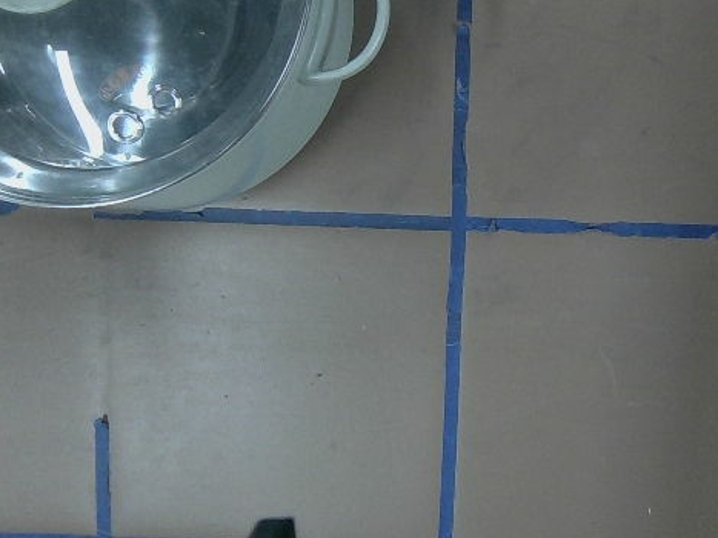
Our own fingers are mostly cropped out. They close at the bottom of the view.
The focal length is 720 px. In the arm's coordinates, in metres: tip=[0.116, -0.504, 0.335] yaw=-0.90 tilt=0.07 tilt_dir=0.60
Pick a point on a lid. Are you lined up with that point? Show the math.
Lid: at (131, 42)
Going straight down, the gripper lands at: (473, 335)
Gap right in the picture ≈ -0.208 m
Gap up in the picture ≈ 0.193 m
Picture right, in the arm's axes = (cos(yaw), sin(yaw)) = (cos(-0.90), sin(-0.90)) = (0.622, -0.783)
Picture up, in the arm's axes = (-sin(yaw), cos(yaw)) = (0.783, 0.622)
Move = gap right · picture right + gap up · picture up = -0.208 · (0.622, -0.783) + 0.193 · (0.783, 0.622) = (0.022, 0.283) m
New position = tip + move = (0.116, -0.504) + (0.022, 0.283) = (0.138, -0.221) m
Length of the move = √(0.022² + 0.283²) = 0.284 m
Lined up (within 0.02 m)? 0.284 ≥ 0.02, so no
